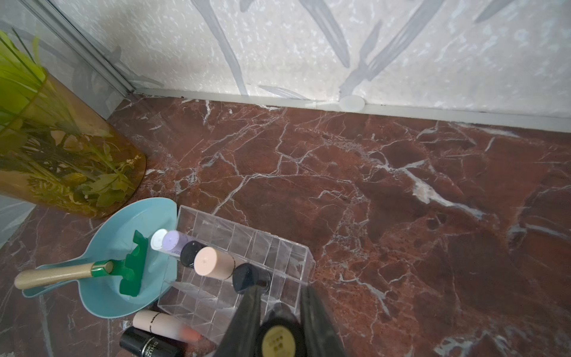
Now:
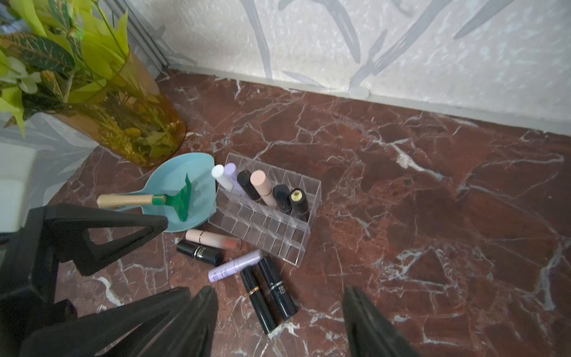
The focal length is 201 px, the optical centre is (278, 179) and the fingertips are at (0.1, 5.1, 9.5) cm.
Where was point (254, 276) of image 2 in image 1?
out of view
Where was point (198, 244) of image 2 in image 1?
[150, 334]
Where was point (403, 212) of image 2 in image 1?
[433, 272]
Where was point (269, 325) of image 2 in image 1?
out of view
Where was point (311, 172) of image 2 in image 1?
[298, 215]
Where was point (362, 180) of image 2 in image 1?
[369, 224]
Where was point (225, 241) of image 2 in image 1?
[184, 330]
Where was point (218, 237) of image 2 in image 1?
[175, 325]
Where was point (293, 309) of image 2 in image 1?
out of view
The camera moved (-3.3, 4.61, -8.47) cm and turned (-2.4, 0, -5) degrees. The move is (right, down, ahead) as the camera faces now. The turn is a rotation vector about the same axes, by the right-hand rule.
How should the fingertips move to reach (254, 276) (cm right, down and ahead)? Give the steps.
In image 1: out of view, so can't triangulate
Depth: about 27.9 cm
Right of the camera: about -3.4 cm
Down from the camera: about 12.5 cm
From the fingertips = (right, down, depth) - fingertips = (-3.4, 12.5, 27.9) - (0.1, 5.1, 9.5) = (-3.5, 7.4, 18.4) cm
Between the fingers? no
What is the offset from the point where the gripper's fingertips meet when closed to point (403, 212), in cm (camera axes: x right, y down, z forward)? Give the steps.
In image 1: (433, 272)
Lens distortion: small
Corrected for the turn = (433, 272) rotated by (2.4, 0, 5) degrees = (422, 275)
Disparity in y = 275 - 212 = 63 px
Pixels from centre = 275 - 179 = 96 px
Depth = (focal length * move down - pixels from centre * move ahead) / disparity = (201 * 4.61 - 96 * (-8.47)) / 63 = (926.61 - (-813.12)) / 63 = 1739.73 / 63 = 27.6 cm
Right of the camera: about 17.2 cm
Down from the camera: about 4.2 cm
From the fingertips = (right, down, depth) - fingertips = (17.2, 4.2, 27.6) - (0.1, 5.1, 9.5) = (17.1, -0.9, 18.1) cm
Between the fingers? no
